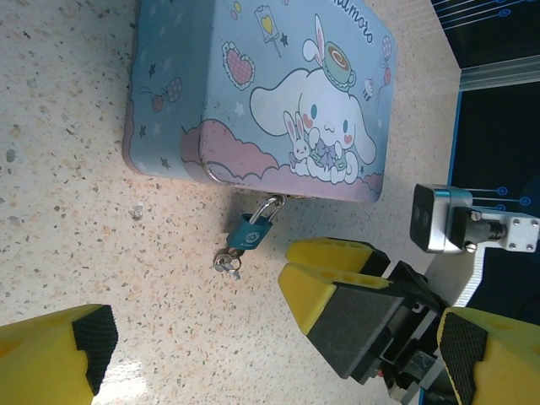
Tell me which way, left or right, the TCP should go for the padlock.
Left.
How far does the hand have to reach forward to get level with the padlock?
12 centimetres.
